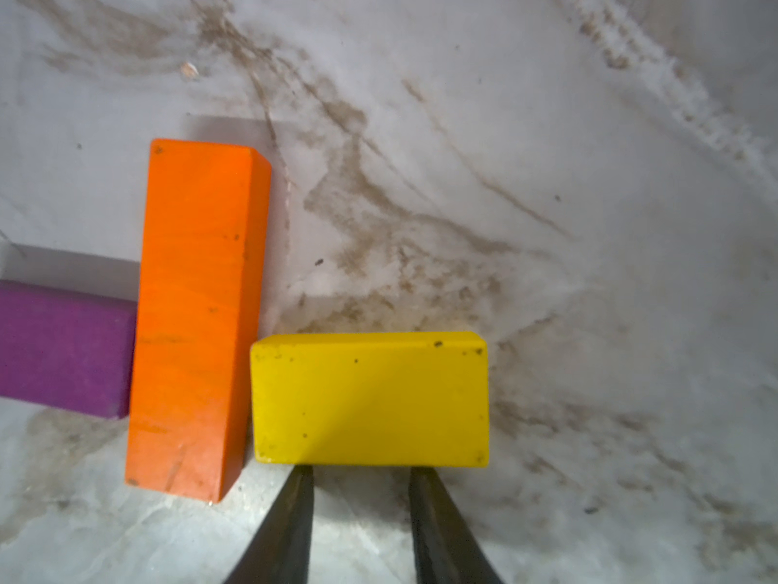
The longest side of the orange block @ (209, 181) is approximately 8.7 cm.
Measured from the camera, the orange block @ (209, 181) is 8.4 cm away.
